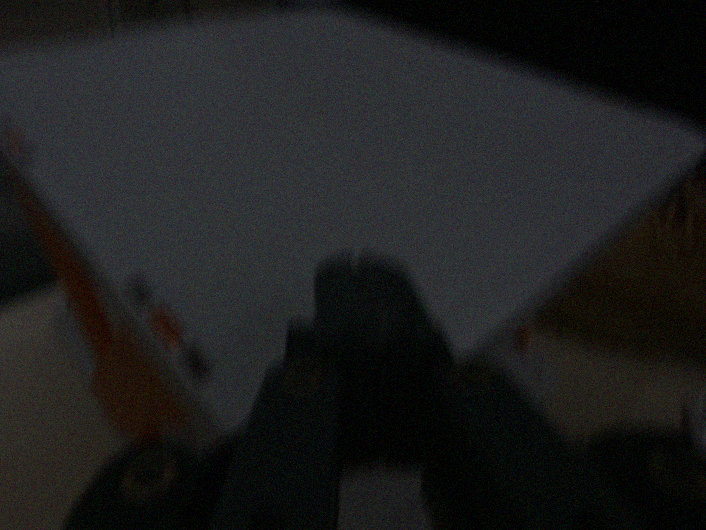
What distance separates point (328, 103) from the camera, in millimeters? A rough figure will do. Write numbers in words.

Two hundred seventeen millimetres.

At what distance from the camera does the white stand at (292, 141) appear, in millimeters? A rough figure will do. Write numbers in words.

One hundred eighty-six millimetres.

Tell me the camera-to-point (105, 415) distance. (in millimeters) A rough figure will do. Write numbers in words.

Two hundred sixty-four millimetres.

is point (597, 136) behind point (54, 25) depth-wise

No.

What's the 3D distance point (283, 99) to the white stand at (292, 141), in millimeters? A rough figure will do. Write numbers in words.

Forty millimetres.

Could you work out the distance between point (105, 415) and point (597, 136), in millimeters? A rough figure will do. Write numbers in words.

Two hundred eighty-six millimetres.

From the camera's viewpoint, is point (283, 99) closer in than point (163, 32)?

Yes.

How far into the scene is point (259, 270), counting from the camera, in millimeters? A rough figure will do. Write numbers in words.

One hundred twenty-nine millimetres.

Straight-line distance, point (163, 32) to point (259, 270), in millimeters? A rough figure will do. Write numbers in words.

Two hundred ten millimetres.

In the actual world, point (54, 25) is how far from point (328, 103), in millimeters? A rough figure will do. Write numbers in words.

One thousand three hundred sixty-one millimetres.

